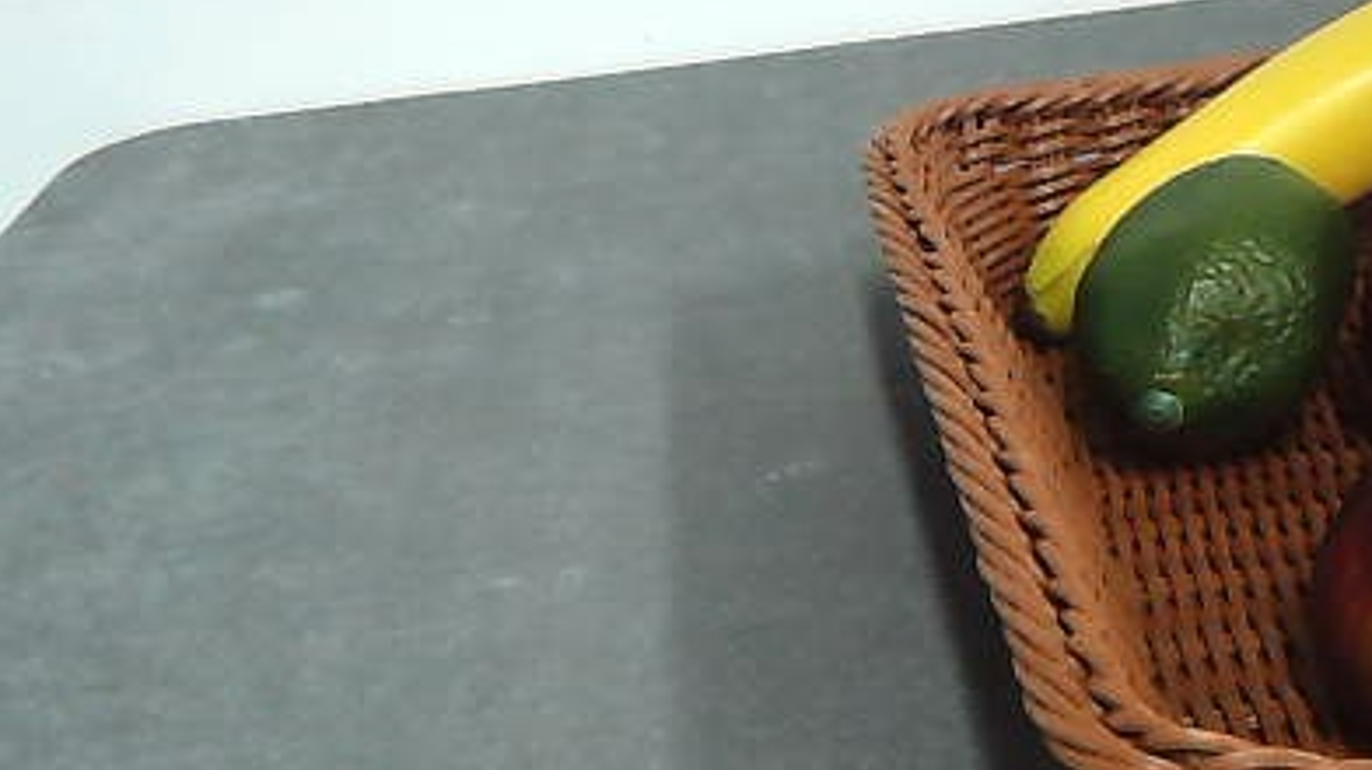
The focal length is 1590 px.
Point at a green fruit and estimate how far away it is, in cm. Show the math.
Pixel: (1212, 302)
Edge pixels: (1136, 440), (1291, 170)
Apparent size = √((1291 - 1136)² + (440 - 170)²) = 311 px
Actual size ≈ 7.0 cm
Depth = focal length · actual size / apparent size = 1590 · 7.0 / 311 = 35.8 cm
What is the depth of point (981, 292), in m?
0.383
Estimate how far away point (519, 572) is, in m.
0.378
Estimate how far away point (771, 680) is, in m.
0.332
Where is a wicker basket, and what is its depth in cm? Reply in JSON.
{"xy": [1149, 582], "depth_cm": 32.6}
